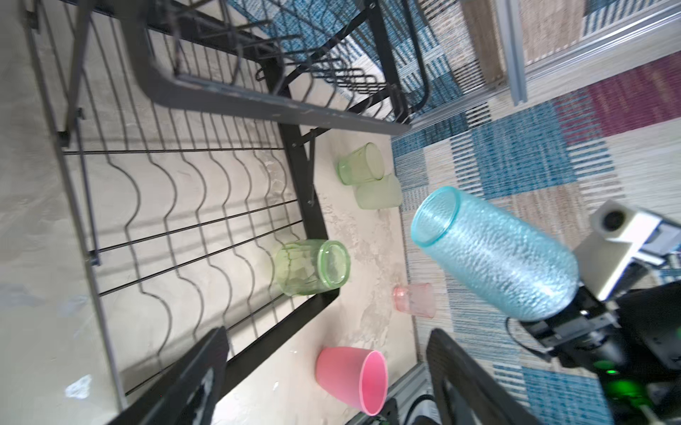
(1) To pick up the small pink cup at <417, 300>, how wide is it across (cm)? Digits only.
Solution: 10.5
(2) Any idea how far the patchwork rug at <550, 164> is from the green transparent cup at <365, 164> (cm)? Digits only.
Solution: 49.3
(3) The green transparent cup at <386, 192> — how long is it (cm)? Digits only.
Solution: 11.6
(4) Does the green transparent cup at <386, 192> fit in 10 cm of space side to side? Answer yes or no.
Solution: yes
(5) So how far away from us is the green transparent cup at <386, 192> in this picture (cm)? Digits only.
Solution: 55.6
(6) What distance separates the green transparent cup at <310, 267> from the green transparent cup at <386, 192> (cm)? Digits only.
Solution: 30.2
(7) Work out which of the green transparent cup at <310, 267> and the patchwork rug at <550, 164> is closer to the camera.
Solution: green transparent cup
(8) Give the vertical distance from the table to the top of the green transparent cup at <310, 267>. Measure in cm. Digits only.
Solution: 11.3
